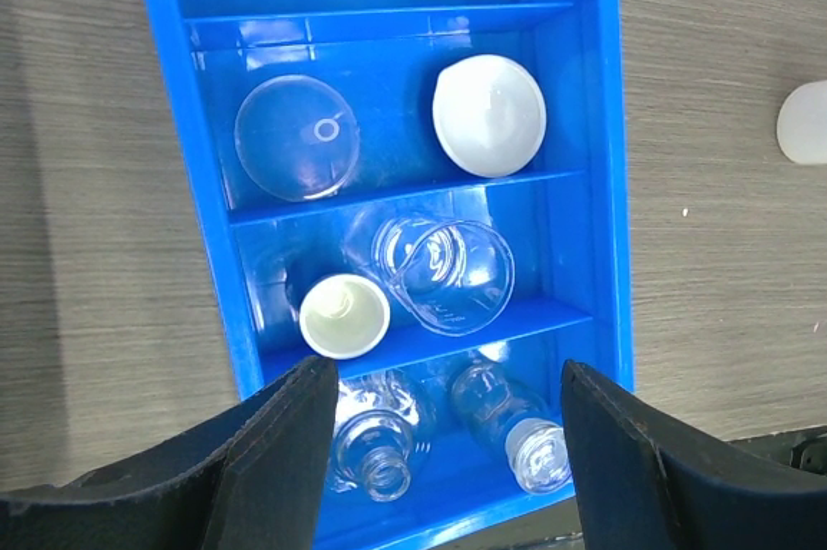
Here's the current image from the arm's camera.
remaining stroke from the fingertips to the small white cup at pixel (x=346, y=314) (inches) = 3.9
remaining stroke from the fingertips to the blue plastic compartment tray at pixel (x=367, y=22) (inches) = 7.3
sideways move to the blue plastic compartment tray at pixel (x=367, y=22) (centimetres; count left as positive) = +3.8
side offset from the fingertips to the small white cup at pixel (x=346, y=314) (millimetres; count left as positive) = +55
